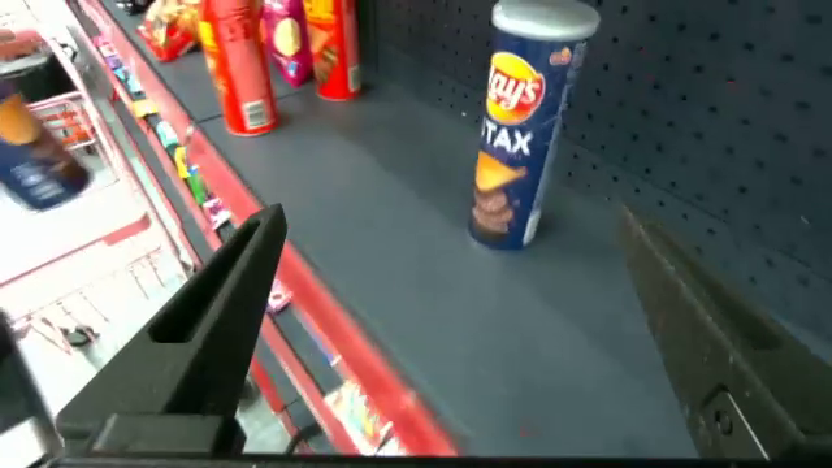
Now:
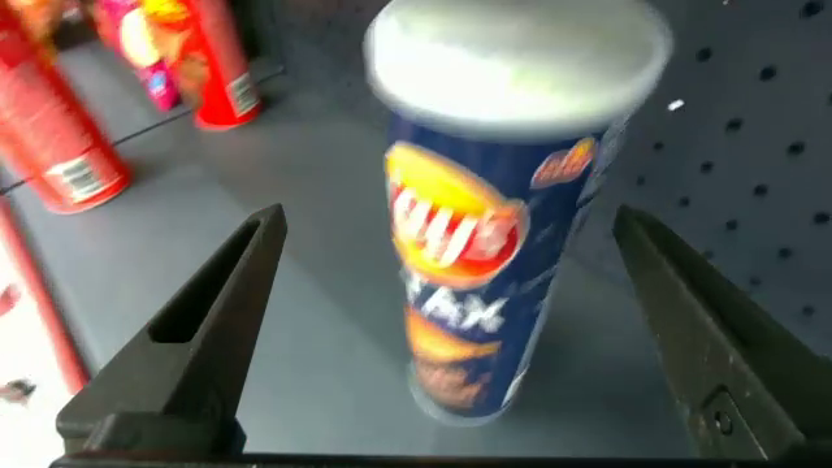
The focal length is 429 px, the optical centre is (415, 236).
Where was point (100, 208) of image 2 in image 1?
[261, 137]
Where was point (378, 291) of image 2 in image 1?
[445, 195]
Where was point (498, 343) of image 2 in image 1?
[525, 170]
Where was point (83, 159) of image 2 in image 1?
[260, 102]
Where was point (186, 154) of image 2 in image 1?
[312, 113]
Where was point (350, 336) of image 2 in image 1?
[428, 214]
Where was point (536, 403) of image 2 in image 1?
[543, 254]
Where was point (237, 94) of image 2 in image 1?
[352, 76]
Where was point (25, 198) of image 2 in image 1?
[212, 127]
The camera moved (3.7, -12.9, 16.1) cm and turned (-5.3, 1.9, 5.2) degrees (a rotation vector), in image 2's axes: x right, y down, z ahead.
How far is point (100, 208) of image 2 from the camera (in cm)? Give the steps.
In image 1: (261, 137)
Lens distortion: small
Without the rotation = (261, 137) rotated by (5.3, -1.9, -5.2) degrees = (230, 108)
Parallax in x = 230 − 100 = 130 px
Pixels from centre = 230 − 415 = -185 px
Depth = (focal length × move right − pixels from centre × move ahead) ÷ parallax = (429 × 3.7 − (-185) × 16.1) ÷ 130 = (1587.3 − (-2978.5)) ÷ 130 = 4565.8 ÷ 130 = 35.1 cm
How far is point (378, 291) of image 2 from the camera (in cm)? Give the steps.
In image 1: (445, 195)
Lens distortion: small
Without the rotation = (445, 195) rotated by (5.3, -1.9, -5.2) degrees = (425, 153)
Parallax in y = 153 − 291 = -138 px
Pixels from centre = 153 − 236 = -83 px
Depth = (focal length × move down − pixels from centre × move ahead) ÷ parallax = (429 × (-12.9) − (-83) × 16.1) ÷ (-138) = (-5534.1 − (-1336.3)) ÷ (-138) = -4197.8 ÷ (-138) = 30.4 cm
